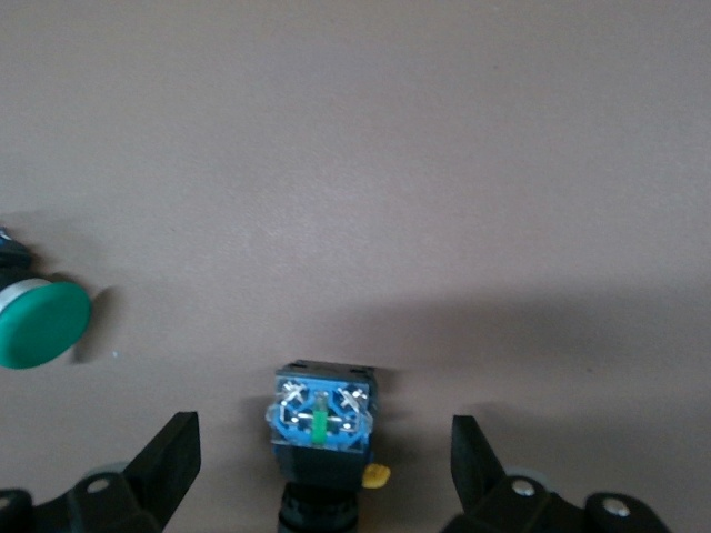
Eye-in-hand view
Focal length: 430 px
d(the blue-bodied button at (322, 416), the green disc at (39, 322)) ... 11.5 cm
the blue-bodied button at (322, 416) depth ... 14.2 cm
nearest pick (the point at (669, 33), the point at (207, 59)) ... the point at (669, 33)
